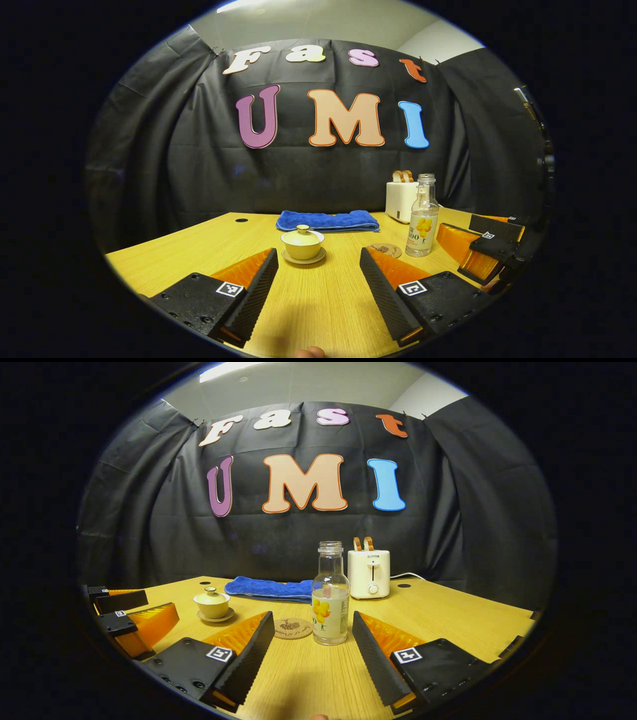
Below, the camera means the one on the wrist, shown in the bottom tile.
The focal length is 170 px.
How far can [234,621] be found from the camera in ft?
0.97

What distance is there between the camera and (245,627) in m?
0.10

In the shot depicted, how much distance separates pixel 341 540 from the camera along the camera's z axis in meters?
0.68

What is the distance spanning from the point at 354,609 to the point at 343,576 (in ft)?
0.73

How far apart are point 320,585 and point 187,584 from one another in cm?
70.4

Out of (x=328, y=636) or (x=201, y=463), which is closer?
(x=328, y=636)

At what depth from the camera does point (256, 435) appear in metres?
0.67

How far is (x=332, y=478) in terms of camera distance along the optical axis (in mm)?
664

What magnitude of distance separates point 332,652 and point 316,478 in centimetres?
69.8

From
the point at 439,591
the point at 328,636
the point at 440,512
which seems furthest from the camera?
the point at 440,512

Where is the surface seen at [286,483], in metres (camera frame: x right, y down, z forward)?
(-0.143, -0.286, 0.662)

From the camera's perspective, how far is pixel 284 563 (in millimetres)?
697

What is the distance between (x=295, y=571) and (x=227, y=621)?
430mm

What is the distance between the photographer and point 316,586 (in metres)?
0.24

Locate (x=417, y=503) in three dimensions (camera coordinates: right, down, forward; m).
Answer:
(0.476, -0.209, 0.652)

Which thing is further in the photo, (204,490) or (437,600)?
(204,490)

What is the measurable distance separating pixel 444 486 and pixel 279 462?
34.14 inches

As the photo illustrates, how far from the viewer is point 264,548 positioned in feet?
2.28

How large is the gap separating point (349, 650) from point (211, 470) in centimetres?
102.1

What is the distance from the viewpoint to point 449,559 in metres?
0.65

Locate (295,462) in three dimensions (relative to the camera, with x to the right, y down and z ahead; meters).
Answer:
(-0.107, -0.414, 0.661)

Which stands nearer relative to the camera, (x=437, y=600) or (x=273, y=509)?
(x=437, y=600)

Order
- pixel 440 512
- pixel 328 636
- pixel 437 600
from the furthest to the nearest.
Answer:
pixel 440 512
pixel 437 600
pixel 328 636
